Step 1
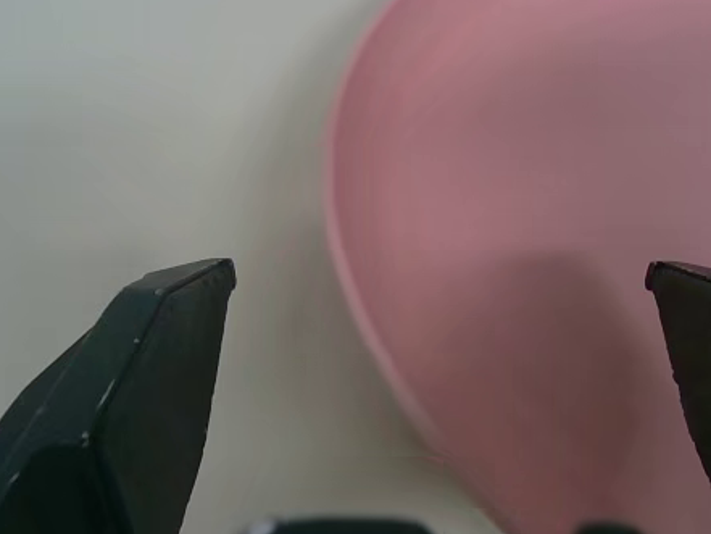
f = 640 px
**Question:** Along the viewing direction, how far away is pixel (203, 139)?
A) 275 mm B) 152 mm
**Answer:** B

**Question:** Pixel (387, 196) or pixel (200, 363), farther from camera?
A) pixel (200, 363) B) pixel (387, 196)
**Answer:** B

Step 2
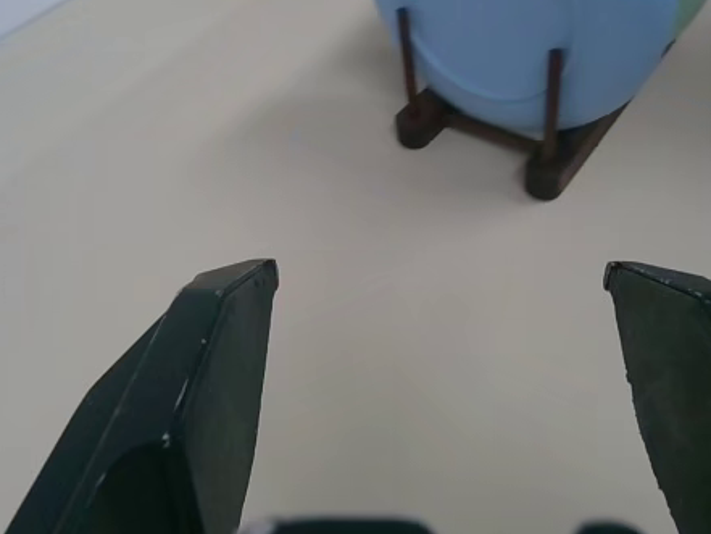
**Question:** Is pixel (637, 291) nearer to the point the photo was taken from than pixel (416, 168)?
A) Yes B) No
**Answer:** A

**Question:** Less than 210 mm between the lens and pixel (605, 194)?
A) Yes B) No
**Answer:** B

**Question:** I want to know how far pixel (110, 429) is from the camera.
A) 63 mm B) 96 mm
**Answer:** A

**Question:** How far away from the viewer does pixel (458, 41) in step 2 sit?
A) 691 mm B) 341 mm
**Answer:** B

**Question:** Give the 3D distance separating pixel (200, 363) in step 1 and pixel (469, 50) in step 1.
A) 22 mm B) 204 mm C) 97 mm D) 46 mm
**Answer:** C

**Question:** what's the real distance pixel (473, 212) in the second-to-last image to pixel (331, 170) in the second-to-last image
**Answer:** 28 mm

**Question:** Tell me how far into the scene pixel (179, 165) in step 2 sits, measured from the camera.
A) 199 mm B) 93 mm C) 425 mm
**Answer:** C

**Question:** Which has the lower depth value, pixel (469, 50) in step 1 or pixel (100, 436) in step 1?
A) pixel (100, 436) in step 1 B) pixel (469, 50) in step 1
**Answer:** A

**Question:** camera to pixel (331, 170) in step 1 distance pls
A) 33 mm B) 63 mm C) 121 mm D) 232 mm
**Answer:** C

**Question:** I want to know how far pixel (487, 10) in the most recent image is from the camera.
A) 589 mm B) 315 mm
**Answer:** B

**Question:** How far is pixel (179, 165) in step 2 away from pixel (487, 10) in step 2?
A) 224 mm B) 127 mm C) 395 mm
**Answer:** A

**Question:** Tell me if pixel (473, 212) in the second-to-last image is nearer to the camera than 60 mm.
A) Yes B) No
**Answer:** B

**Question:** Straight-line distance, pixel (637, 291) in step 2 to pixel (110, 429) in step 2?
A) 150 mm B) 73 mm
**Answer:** B

